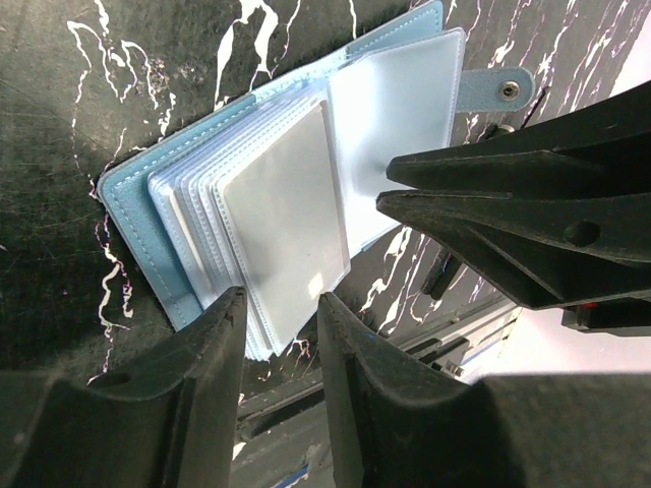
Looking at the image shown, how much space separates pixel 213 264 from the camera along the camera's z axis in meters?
0.14

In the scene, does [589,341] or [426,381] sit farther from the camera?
[589,341]

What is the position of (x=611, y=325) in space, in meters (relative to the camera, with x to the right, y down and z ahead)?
(0.106, 0.031, 0.171)

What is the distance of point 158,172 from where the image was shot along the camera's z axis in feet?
0.40

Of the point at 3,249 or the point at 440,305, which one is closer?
the point at 3,249

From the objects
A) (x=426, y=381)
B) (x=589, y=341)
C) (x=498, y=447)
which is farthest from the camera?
(x=589, y=341)

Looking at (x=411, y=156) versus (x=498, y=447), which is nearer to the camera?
(x=498, y=447)

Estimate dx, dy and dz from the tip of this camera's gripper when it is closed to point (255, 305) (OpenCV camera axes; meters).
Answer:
(-0.010, 0.003, 0.007)

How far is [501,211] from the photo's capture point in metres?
0.15

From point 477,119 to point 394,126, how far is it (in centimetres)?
11.9

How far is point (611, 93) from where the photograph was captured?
52.2 cm

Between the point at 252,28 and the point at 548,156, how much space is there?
10.7 cm

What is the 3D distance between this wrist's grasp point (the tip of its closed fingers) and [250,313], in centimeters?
1.8

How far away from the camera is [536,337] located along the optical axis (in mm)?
631

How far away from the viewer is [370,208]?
8.19 inches

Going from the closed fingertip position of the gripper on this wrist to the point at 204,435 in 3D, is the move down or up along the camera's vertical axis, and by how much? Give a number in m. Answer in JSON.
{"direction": "down", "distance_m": 0.017}

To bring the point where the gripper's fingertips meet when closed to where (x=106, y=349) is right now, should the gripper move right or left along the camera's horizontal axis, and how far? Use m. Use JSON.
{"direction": "left", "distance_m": 0.057}

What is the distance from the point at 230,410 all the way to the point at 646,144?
0.472ft

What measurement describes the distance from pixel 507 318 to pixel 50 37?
0.62 metres

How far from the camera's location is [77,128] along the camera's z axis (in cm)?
10.6

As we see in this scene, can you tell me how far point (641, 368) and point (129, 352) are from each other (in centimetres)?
61.3

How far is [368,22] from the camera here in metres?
0.17

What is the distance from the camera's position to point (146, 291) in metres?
0.14

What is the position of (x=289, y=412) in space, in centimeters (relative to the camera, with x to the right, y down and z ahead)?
(-2.2, 10.3, 26.6)

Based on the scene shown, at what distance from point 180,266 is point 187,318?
0.02 meters

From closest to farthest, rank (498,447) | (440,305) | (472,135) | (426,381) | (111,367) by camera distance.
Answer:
(498,447), (426,381), (111,367), (472,135), (440,305)

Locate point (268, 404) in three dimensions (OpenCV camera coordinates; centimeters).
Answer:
(-3.2, 8.8, 23.9)
